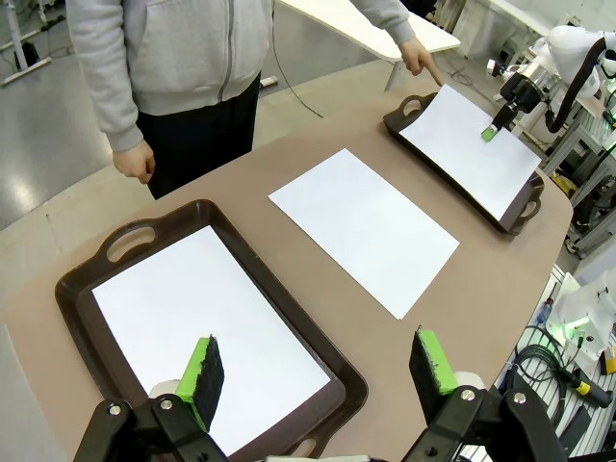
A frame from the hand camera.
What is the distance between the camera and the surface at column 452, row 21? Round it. Roughly 3.1 m from the viewpoint.
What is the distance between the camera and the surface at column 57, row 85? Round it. Roughly 2.0 m from the viewpoint.
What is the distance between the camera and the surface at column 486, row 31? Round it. Roughly 3.0 m from the viewpoint.
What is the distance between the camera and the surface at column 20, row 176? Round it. Roughly 1.5 m from the viewpoint.
